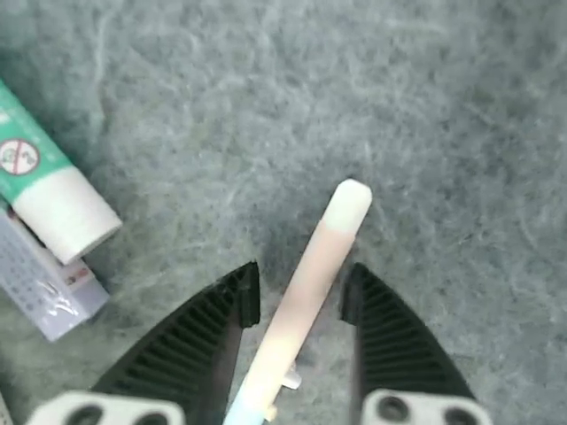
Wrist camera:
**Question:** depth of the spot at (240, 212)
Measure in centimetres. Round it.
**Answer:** 13

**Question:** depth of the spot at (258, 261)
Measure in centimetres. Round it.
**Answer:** 13

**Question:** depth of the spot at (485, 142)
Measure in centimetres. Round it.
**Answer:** 12

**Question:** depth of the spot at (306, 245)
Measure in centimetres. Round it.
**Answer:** 13

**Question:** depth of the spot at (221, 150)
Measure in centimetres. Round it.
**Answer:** 12

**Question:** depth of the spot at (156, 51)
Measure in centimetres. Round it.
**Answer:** 12

